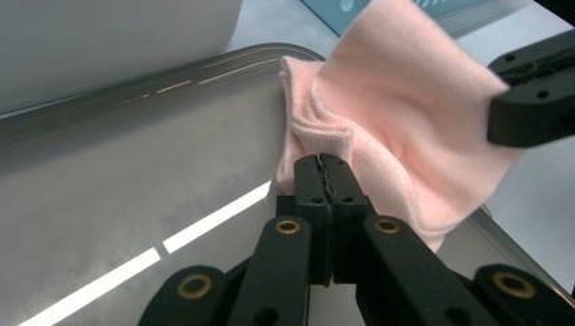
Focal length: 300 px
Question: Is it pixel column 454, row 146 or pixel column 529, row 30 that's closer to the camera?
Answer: pixel column 454, row 146

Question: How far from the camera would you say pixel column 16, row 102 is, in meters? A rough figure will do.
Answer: 0.10

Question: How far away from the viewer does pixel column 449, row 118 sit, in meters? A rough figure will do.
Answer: 0.09

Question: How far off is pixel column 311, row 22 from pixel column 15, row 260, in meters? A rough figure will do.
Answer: 0.19

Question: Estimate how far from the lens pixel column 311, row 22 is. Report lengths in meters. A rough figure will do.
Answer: 0.19

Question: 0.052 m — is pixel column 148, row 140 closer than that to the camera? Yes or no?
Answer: no

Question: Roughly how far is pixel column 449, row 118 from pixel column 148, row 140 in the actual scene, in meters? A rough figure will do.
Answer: 0.11

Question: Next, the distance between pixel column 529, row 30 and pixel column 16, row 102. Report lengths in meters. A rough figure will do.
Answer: 0.41

